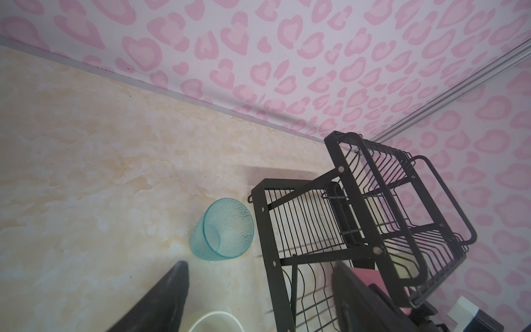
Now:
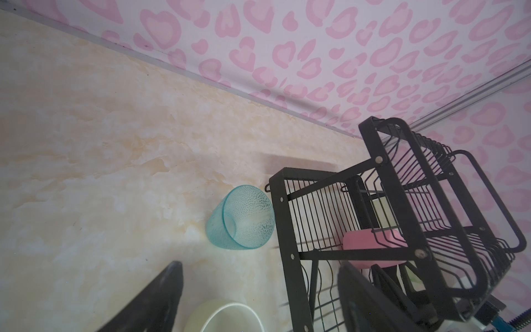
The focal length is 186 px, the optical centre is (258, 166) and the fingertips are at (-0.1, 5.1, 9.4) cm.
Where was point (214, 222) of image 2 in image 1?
[196, 235]
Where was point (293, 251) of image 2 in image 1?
[275, 258]
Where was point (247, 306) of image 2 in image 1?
[229, 314]
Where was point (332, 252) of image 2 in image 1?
[310, 256]
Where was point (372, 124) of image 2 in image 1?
[335, 137]
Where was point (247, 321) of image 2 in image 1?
[231, 329]
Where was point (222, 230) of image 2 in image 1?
[203, 242]
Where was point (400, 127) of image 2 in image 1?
[357, 140]
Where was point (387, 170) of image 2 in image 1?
[348, 178]
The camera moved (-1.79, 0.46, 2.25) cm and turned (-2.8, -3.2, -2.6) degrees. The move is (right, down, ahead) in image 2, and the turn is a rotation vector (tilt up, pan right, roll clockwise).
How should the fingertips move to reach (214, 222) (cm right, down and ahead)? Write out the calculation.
Match in image 1: (196, 235)
Lens distortion: small
With the camera's turn undone = (196, 235) rotated by (2.8, 3.2, 2.6) degrees = (205, 221)
Shift in x = 205 - 214 = -9 px, too small to triangulate
Estimated depth ≈ 26.3 cm
Right of the camera ≈ -6.2 cm
Down from the camera ≈ 7.5 cm
From the fingertips = (right, down, depth) - fingertips = (-6.2, 7.5, 26.3) - (-0.1, 5.1, 9.4) = (-6.1, 2.4, 16.9) cm
Between the fingers? no
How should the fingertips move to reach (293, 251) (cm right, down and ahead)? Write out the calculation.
Match in image 1: (275, 258)
Lens distortion: small, but non-square pixels can throw off triangulation
Estimated depth ≈ 32.2 cm
Right of the camera ≈ 6.1 cm
Down from the camera ≈ 13.9 cm
From the fingertips = (right, down, depth) - fingertips = (6.1, 13.9, 32.2) - (-0.1, 5.1, 9.4) = (6.2, 8.8, 22.8) cm
Between the fingers? no
